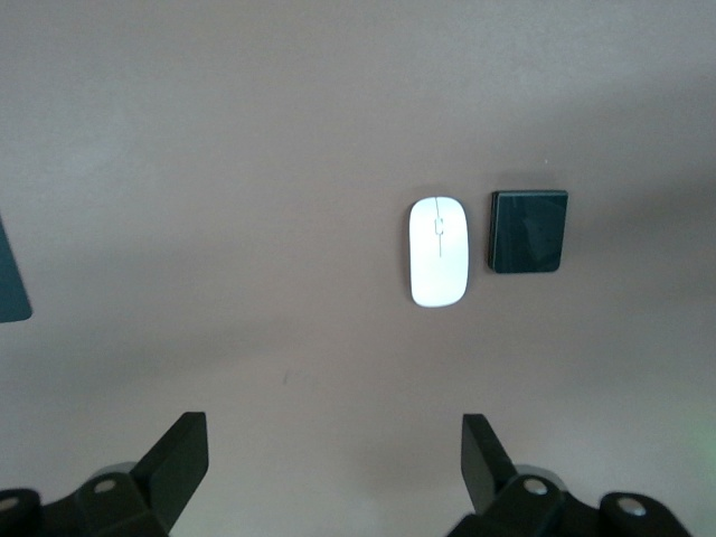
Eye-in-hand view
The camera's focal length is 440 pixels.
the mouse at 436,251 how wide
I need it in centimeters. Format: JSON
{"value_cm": 5.8}

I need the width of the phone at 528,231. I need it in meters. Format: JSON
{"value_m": 0.075}

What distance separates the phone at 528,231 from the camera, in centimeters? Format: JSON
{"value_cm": 43.3}

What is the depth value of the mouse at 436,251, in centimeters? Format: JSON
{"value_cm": 41.9}

